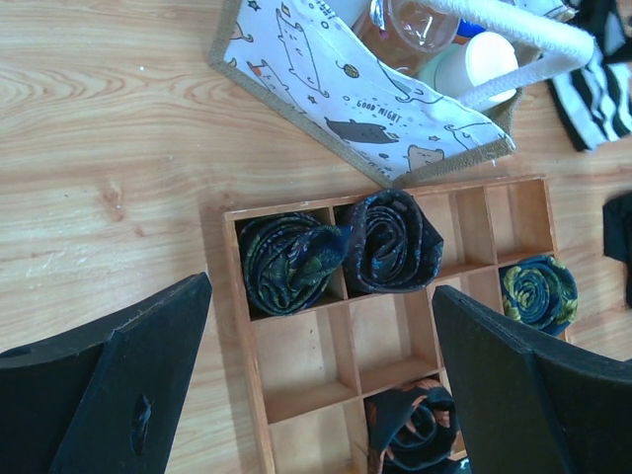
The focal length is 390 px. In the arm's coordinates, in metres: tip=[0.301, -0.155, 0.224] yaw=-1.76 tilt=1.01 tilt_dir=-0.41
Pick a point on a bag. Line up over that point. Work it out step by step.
Bag: pixel (336, 94)
Spot straight below the gripper: (256, 283)
Gap right in the picture ≈ 0.046 m
Gap up in the picture ≈ 0.137 m
Picture right, in the arm's axes = (cos(yaw), sin(yaw)) = (cos(-1.76), sin(-1.76)) = (-0.188, -0.982)
Picture up, in the arm's axes = (-sin(yaw), cos(yaw)) = (0.982, -0.188)
Move = gap right × picture right + gap up × picture up = 0.046 × (-0.188, -0.982) + 0.137 × (0.982, -0.188) = (0.126, -0.071) m
Target = tip + move = (0.301, -0.155) + (0.126, -0.071) = (0.427, -0.226) m
Length of the move = √(0.126² + (-0.071)²) = 0.145 m
Lined up to begin with (within 0.02 m)? 0.145 ≥ 0.02, so no
